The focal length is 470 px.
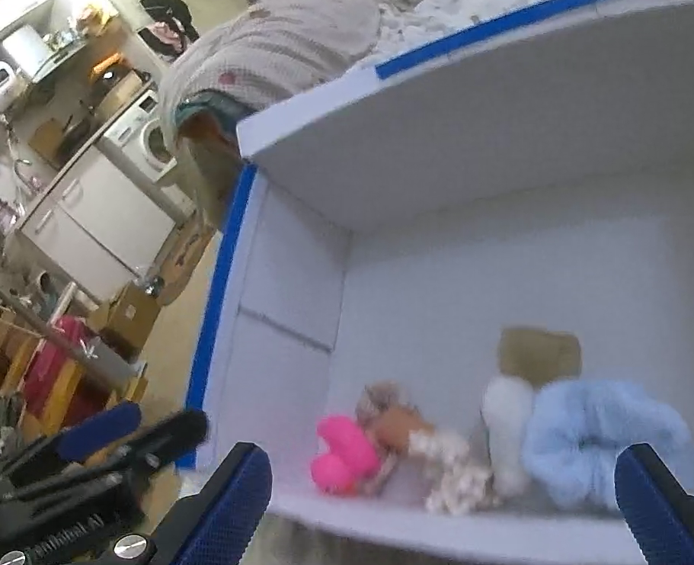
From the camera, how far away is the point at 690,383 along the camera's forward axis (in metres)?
0.19

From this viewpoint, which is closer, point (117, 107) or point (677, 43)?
point (677, 43)

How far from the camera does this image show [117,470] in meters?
0.15

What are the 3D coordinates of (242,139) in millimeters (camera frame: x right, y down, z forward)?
(-83, -108, 343)

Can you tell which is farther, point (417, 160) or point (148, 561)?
point (417, 160)

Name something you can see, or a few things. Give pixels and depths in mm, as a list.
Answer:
- blue scrunchie (602, 434): 190 mm
- box (526, 160): 282 mm

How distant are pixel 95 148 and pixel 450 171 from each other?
2.83m

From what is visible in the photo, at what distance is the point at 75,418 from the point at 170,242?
1.38 meters

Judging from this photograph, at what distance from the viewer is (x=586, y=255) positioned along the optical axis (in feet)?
0.85

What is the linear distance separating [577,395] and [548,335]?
0.05 m

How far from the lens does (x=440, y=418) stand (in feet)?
0.93

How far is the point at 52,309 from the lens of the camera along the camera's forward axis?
2111 mm

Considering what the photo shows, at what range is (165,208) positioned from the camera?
283.7 cm

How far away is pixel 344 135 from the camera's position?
0.30m

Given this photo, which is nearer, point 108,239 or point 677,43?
point 677,43

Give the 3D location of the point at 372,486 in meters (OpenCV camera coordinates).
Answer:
(0.013, 0.130, 0.282)

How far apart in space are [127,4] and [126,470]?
140.00 inches

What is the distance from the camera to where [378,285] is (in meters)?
0.37
